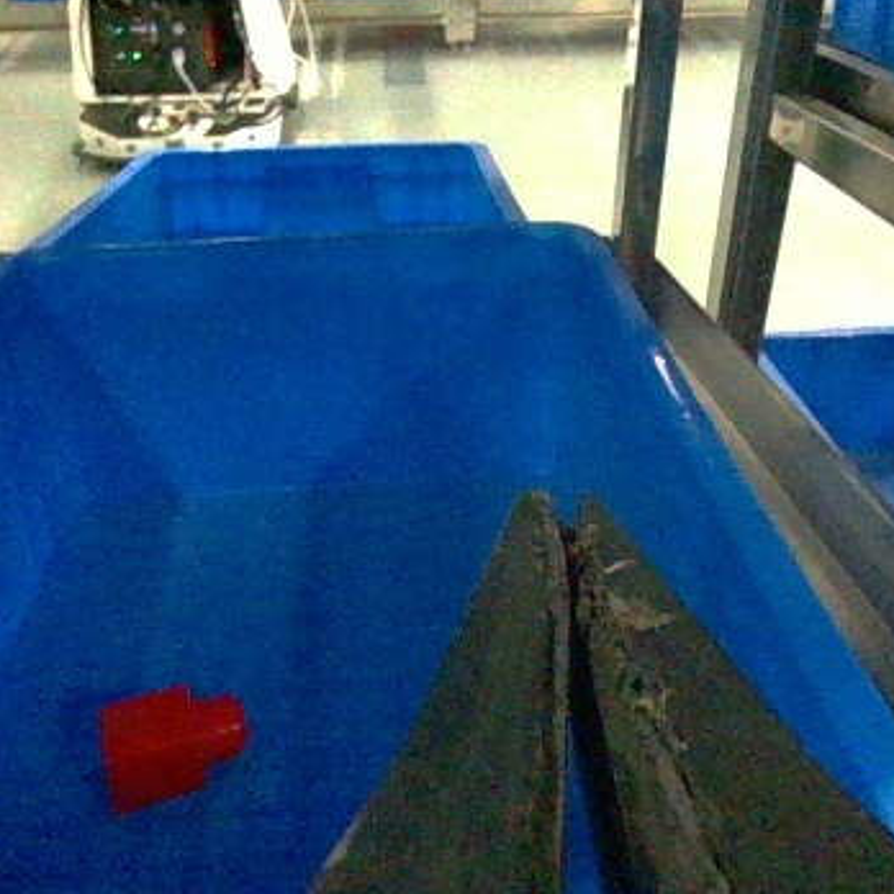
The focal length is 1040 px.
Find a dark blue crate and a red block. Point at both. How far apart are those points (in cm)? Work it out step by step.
Dark blue crate: pixel (309, 188), depth ≈ 104.5 cm
Red block: pixel (168, 738), depth ≈ 42.3 cm
Difference in the image plane ≈ 29.5 cm
Depth difference = 104.5 - 42.3 = 62.2 cm
Distance = √(difference in the image plane² + depth difference²) = √(29.5² + 62.2²) = 68.8 cm
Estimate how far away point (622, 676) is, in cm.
7.6
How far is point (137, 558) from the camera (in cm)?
57.3
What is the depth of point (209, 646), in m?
0.521
